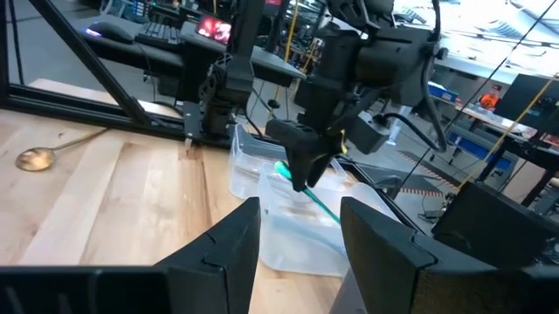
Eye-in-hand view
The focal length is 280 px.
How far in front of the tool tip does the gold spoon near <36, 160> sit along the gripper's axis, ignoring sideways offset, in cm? 24.9 cm in the pointing direction.
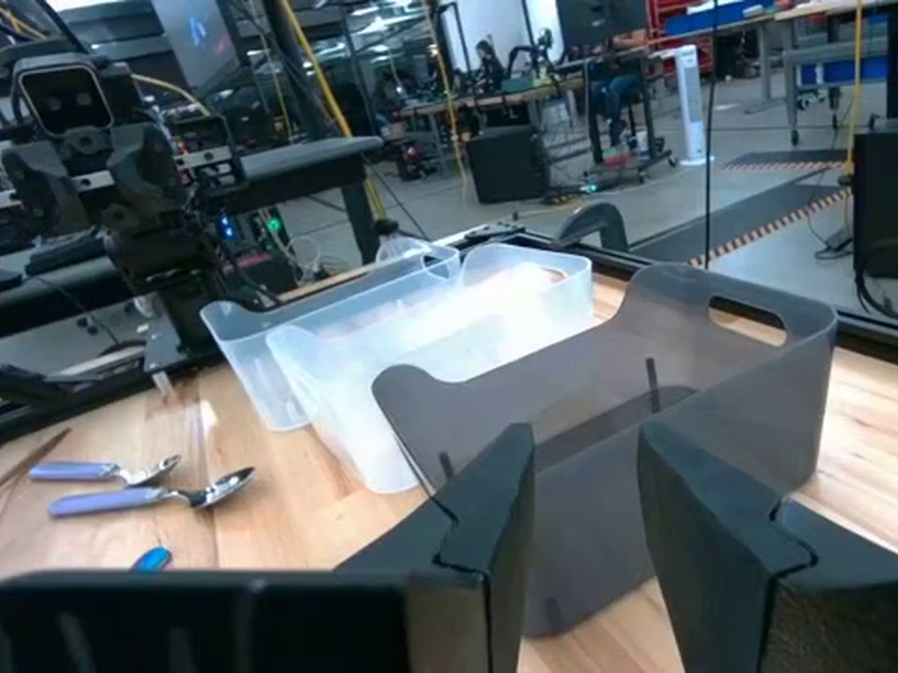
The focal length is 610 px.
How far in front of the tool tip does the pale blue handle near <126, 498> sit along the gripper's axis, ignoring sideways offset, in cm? 23.8 cm in the pointing direction.
